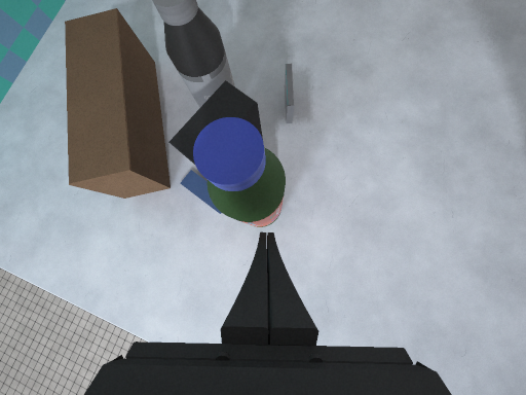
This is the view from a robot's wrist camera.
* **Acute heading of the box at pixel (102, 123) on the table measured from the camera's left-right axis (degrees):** 78
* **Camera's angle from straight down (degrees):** 11
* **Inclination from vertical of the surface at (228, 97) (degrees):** 90
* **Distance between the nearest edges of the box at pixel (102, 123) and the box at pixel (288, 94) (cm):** 15.8
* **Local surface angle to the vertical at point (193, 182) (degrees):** 90
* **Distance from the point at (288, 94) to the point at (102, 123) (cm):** 18.9
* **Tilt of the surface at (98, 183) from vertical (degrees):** 1
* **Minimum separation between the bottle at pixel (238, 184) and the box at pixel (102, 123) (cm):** 8.8
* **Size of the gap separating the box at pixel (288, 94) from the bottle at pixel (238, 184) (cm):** 8.3
